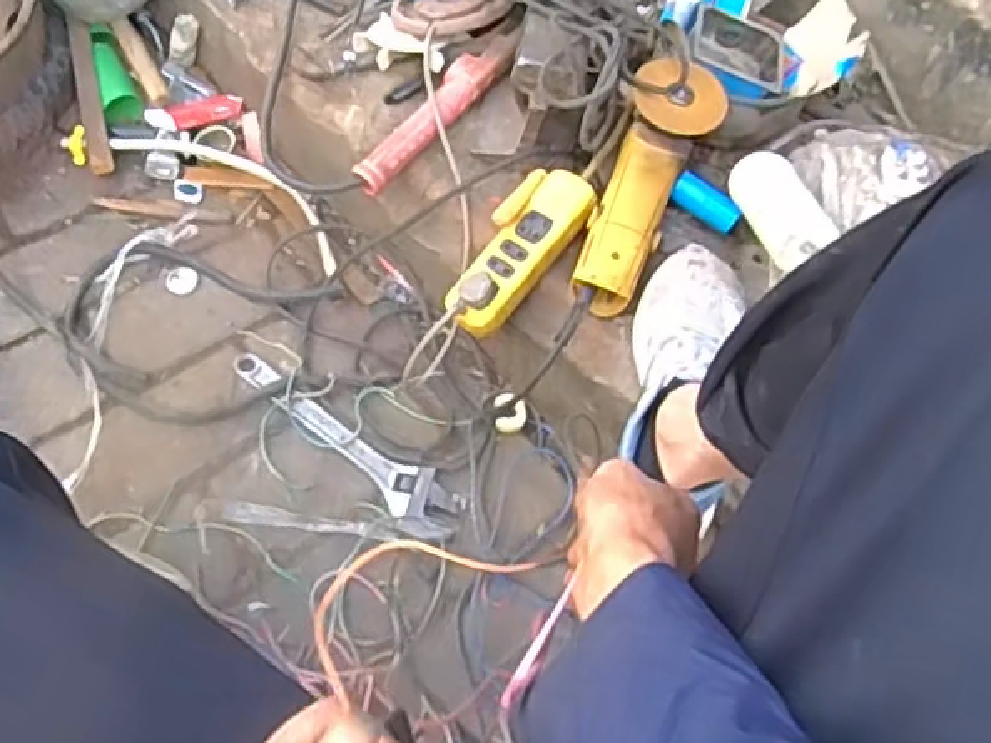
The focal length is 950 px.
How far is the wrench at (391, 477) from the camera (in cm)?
98.8
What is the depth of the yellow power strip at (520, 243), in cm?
96.1
